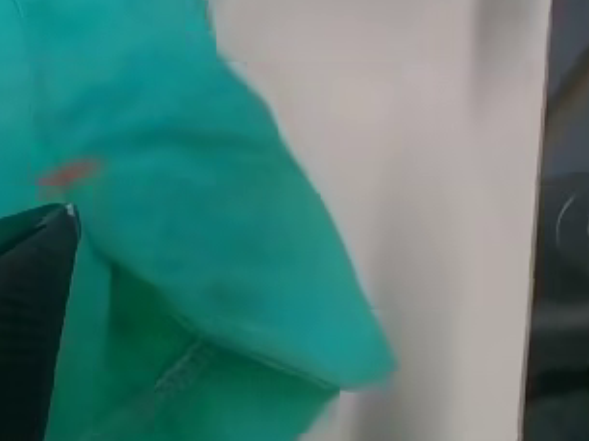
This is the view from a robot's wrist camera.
**Question:** How far is the surface at 49,161 from the surface at 163,426?
Options: 1cm | 5cm | 2cm | 3cm
**Answer:** 5cm

**Question:** Report the depth value at the surface at 120,256.
Options: 6cm | 52cm | 25cm | 12cm
**Answer:** 12cm

**Question:** Please report the distance between the lens and the surface at 49,161.
Options: 13cm | 30cm | 47cm | 20cm
**Answer:** 13cm

**Question:** Say how far the surface at 120,256 is from the surface at 78,4.
Options: 6cm | 12cm
**Answer:** 6cm

